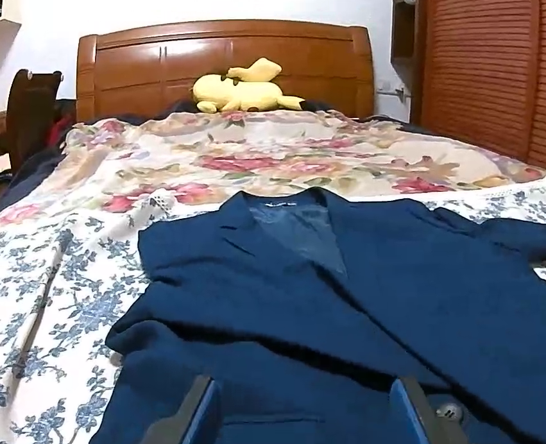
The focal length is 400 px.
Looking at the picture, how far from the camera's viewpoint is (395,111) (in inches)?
82.43

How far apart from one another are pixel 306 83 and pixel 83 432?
6.039 feet

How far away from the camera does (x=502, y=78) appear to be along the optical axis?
1153 mm

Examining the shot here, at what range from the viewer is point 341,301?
0.360 meters

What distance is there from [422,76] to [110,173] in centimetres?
139.3

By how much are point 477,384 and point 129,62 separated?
1876mm

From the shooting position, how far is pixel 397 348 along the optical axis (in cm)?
28.5

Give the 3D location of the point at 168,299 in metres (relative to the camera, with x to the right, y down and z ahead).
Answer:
(-0.090, 0.064, 0.325)

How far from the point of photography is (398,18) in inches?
73.92

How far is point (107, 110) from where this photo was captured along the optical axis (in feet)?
5.496

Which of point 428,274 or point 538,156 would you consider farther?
point 538,156

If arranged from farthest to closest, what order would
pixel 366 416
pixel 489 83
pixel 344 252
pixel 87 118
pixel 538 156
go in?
pixel 87 118 → pixel 489 83 → pixel 538 156 → pixel 344 252 → pixel 366 416

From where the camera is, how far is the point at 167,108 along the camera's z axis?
1.720 metres

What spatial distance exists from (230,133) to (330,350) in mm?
1268

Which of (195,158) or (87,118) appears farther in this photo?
(87,118)

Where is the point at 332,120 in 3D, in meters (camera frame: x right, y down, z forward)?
(0.239, -0.432, 1.617)

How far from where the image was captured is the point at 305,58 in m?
1.832

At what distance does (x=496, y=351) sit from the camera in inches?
10.55

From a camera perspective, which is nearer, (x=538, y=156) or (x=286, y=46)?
(x=538, y=156)

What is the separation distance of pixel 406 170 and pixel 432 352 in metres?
0.706

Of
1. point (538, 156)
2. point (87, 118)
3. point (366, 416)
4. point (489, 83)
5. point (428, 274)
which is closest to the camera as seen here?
point (366, 416)

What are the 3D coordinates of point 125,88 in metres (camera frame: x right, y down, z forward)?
(-0.682, -0.638, 1.682)

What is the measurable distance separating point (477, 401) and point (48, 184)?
3.421 feet
